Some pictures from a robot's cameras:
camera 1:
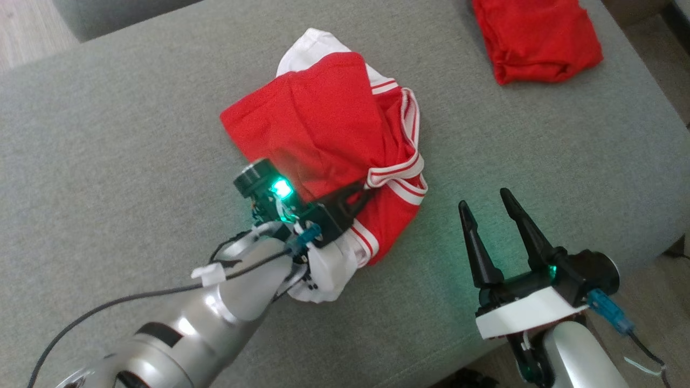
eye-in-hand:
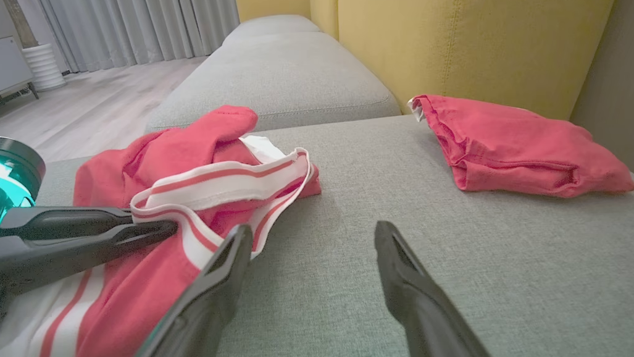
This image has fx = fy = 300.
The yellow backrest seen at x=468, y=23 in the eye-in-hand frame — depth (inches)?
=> 20.9 in
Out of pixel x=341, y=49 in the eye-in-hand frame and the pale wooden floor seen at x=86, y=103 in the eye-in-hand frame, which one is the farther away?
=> The pale wooden floor seen at x=86, y=103 in the eye-in-hand frame
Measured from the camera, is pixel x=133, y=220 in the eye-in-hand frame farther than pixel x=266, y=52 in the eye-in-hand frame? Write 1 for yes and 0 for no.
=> 0
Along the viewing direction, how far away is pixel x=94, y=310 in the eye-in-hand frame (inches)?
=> 5.8 in
